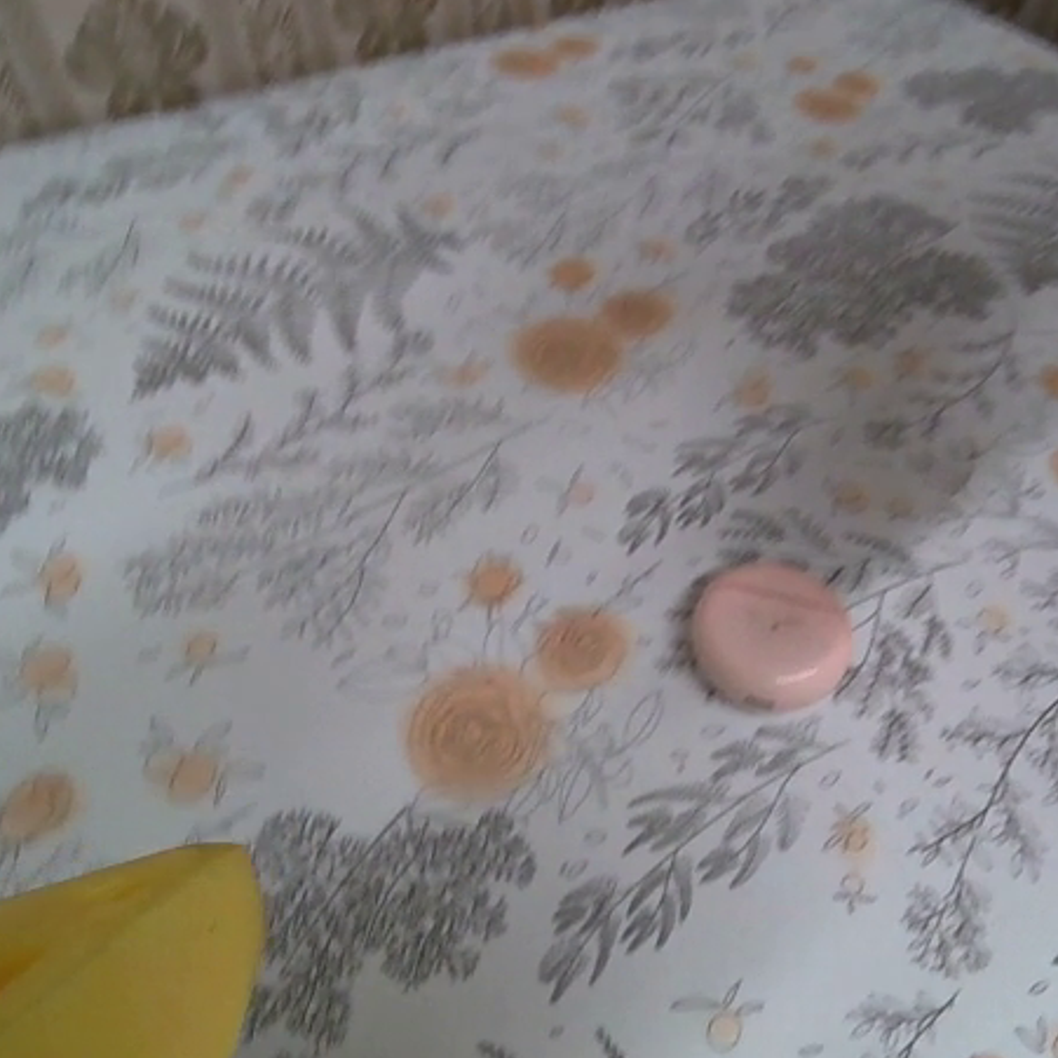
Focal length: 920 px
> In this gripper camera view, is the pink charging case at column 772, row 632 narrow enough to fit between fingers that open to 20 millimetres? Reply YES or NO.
NO
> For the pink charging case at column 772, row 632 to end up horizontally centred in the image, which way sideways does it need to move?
left
